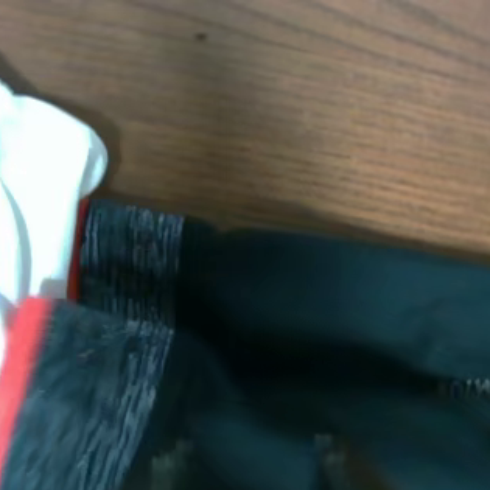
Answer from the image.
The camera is 8.4 inches above the table.
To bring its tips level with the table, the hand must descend 4.6 inches.
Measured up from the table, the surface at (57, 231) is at 1.9 inches.
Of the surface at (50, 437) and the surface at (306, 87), the surface at (306, 87) is lower.
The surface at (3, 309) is 2.5 inches above the table.
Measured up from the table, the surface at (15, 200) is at 2.1 inches.
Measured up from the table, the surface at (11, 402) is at 2.6 inches.
